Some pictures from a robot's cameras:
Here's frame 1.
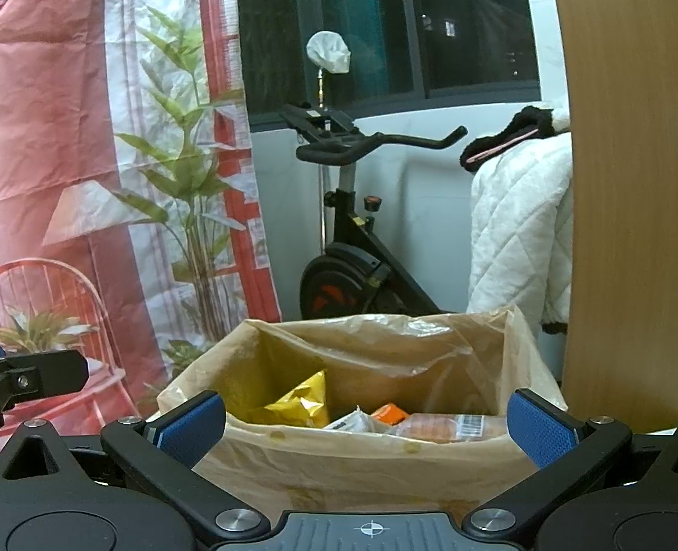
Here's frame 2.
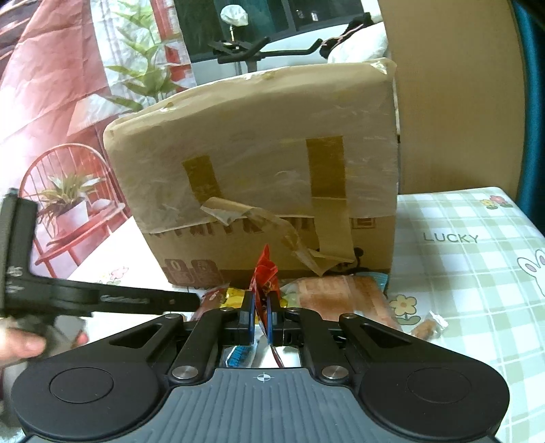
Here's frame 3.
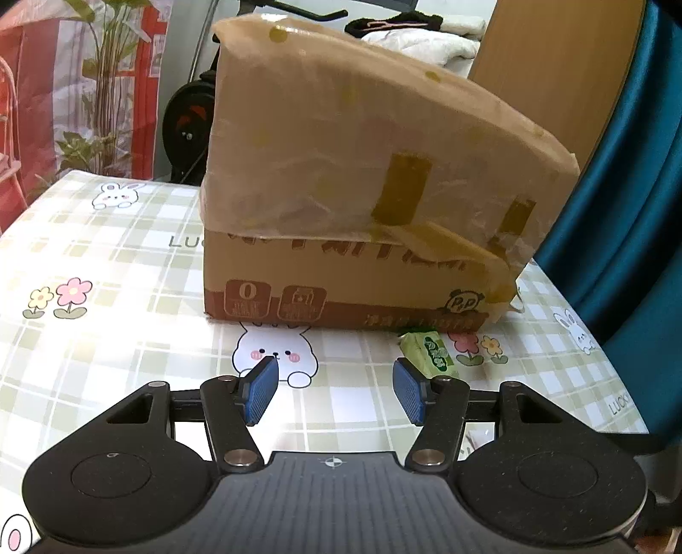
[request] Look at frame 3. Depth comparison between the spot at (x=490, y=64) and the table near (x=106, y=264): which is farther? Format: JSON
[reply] {"answer": "spot at (x=490, y=64)"}
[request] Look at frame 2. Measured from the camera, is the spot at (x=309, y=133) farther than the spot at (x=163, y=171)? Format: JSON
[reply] {"answer": false}
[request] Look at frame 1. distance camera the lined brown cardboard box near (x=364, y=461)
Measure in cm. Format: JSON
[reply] {"answer_cm": 26.1}
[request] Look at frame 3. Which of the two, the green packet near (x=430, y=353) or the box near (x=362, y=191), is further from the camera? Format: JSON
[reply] {"answer": "green packet"}
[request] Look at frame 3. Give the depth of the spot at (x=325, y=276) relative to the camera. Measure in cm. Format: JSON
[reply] {"answer_cm": 24.2}
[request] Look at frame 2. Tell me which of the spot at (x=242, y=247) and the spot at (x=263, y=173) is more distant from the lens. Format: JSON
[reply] {"answer": "spot at (x=242, y=247)"}
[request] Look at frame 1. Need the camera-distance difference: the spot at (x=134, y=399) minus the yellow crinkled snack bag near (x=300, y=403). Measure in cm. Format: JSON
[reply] {"answer_cm": 58.8}
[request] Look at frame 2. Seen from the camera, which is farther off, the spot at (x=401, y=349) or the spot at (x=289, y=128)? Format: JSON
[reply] {"answer": "spot at (x=289, y=128)"}
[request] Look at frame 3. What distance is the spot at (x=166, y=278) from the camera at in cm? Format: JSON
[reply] {"answer_cm": 28.1}
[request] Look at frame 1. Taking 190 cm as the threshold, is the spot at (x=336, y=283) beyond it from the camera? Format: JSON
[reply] {"answer": false}
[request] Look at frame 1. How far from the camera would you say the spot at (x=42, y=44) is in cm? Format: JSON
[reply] {"answer_cm": 72.2}
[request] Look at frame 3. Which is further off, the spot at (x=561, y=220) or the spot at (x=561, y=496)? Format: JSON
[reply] {"answer": "spot at (x=561, y=220)"}
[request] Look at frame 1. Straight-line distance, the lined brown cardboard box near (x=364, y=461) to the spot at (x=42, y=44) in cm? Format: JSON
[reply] {"answer_cm": 107.5}
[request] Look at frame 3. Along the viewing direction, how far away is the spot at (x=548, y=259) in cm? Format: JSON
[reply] {"answer_cm": 62.2}
